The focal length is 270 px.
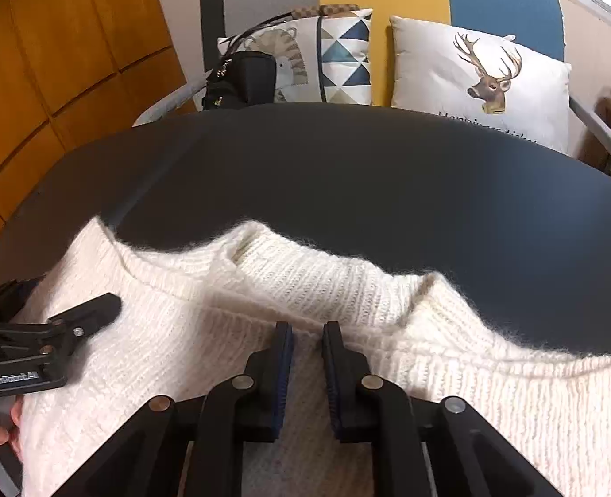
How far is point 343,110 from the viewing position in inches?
13.35

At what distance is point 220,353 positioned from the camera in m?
0.132

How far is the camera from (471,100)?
1.588 ft

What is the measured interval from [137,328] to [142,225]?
0.534 feet

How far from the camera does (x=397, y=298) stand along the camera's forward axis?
0.492ft

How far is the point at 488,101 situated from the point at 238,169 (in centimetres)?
59.2

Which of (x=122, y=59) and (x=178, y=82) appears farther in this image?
(x=178, y=82)

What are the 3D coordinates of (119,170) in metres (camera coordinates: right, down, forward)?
(-0.338, -0.145, 0.397)

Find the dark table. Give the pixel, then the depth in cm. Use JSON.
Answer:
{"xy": [402, 178], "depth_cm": 23.2}

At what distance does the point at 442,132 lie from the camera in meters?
0.273

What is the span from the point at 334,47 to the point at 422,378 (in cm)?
72.8

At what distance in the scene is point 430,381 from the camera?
0.355 feet

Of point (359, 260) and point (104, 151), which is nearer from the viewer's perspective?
point (359, 260)

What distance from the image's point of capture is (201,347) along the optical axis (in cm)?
13.6

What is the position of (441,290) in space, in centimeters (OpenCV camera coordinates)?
(8.2, 2.5, 14.8)

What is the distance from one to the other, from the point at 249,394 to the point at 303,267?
0.113m

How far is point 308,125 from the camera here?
0.323 meters

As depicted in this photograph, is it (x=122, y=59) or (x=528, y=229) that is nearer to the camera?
(x=528, y=229)
